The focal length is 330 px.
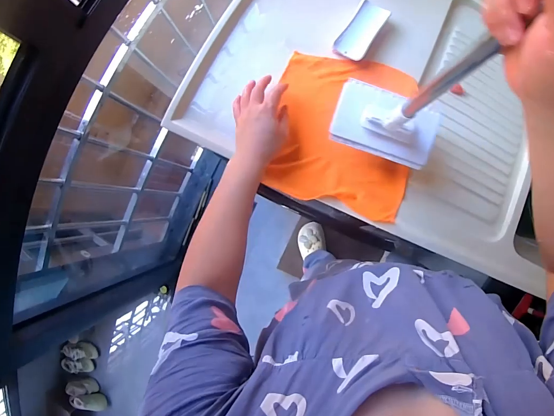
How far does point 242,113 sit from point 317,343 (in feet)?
1.184

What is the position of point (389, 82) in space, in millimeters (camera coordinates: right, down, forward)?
(196, -226, 534)

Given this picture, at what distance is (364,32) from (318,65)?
0.343 ft

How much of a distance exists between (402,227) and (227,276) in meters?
0.302

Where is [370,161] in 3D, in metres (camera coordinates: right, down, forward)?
(0.161, -0.080, 0.552)

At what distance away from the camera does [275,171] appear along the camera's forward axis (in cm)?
55.8

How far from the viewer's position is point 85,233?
1.074 metres

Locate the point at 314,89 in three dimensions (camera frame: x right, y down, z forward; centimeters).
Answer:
(6.1, -20.4, 54.3)

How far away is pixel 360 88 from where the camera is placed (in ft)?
1.495

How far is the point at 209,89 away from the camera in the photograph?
586mm

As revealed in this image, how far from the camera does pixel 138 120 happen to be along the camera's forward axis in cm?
166.5

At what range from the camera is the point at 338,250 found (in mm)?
1498

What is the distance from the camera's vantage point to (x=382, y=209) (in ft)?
1.742

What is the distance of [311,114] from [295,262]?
88.4cm

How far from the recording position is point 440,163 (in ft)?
1.795

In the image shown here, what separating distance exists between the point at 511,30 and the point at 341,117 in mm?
348

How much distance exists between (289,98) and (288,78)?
3.9cm

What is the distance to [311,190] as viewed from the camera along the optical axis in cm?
53.9
